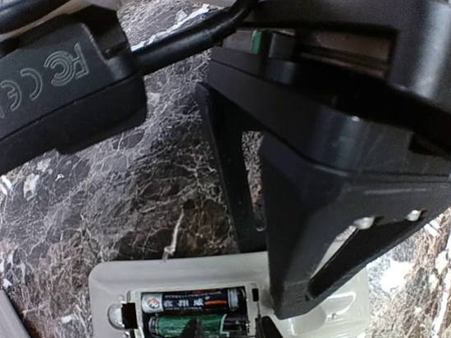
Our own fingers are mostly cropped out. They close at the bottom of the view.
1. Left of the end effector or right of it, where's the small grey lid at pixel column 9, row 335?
left
